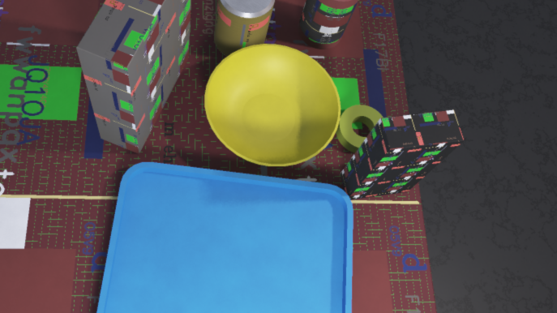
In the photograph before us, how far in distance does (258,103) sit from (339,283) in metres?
0.27

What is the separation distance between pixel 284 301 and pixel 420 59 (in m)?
1.49

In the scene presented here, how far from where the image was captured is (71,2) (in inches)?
33.33

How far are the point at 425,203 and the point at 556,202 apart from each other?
0.43 m

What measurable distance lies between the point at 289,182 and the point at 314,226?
0.07 meters

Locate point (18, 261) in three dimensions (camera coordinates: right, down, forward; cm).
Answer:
(-31.2, 12.6, 69.8)

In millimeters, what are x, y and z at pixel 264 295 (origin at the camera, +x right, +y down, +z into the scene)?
(-17, 170, 728)

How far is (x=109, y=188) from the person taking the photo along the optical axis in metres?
0.75

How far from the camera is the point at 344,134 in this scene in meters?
0.81

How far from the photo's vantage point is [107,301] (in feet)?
2.28

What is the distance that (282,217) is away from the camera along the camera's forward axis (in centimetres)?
77.0

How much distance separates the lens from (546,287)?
1804 mm

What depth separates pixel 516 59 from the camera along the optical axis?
2113 millimetres

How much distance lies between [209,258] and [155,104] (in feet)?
0.68

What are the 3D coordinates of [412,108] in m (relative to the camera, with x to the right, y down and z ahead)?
(0.436, -0.158, 1.969)

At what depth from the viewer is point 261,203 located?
773mm

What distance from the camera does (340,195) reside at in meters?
0.78
